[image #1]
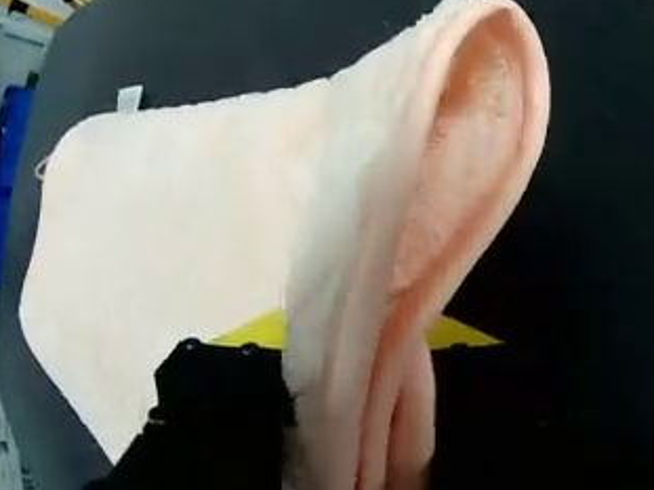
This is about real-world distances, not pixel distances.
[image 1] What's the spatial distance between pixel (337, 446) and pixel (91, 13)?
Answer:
558 mm
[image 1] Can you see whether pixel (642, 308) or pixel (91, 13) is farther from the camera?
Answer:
pixel (91, 13)
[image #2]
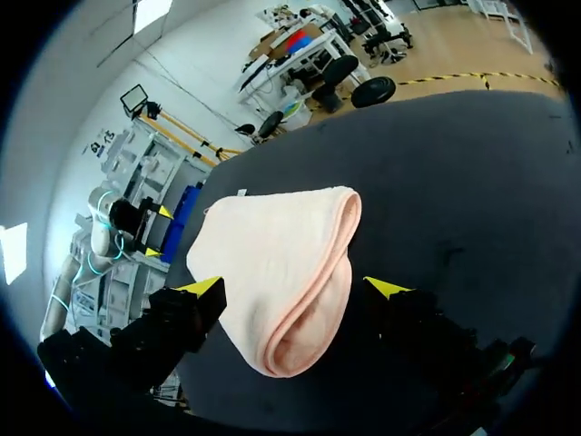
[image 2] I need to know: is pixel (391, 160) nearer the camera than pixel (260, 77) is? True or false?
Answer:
true
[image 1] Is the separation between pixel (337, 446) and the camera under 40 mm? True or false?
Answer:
false
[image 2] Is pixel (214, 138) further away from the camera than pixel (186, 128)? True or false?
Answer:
true
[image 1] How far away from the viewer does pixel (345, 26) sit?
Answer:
157 mm
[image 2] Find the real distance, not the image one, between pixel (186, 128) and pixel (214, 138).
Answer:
405 mm
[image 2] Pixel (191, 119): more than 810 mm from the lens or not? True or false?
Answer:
true
